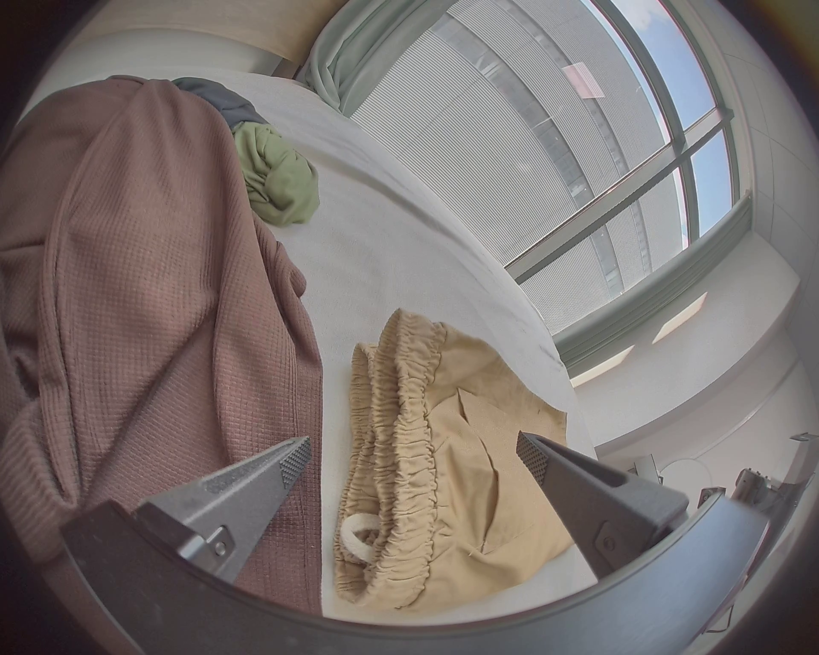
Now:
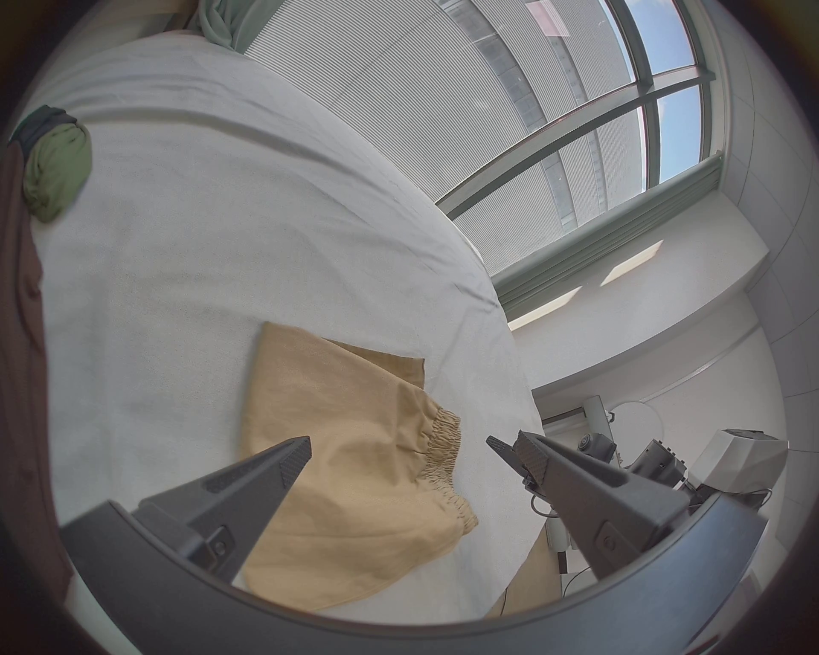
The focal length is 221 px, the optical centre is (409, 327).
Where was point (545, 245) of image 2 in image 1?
[600, 306]
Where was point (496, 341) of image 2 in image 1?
[568, 397]
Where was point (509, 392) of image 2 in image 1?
[583, 443]
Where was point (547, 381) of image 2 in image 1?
[601, 442]
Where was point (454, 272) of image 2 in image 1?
[534, 334]
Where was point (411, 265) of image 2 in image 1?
[516, 328]
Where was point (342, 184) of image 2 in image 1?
[465, 258]
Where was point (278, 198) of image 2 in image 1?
[446, 268]
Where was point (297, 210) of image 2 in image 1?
[457, 279]
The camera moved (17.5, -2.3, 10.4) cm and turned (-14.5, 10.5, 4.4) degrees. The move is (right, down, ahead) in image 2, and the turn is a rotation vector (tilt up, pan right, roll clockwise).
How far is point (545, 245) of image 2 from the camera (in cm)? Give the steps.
In image 1: (600, 306)
Lens distortion: too large to triangulate
Depth ~ 143.9 cm
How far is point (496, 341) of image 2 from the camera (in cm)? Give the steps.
In image 1: (568, 397)
Lens distortion: too large to triangulate
Depth ~ 76.9 cm
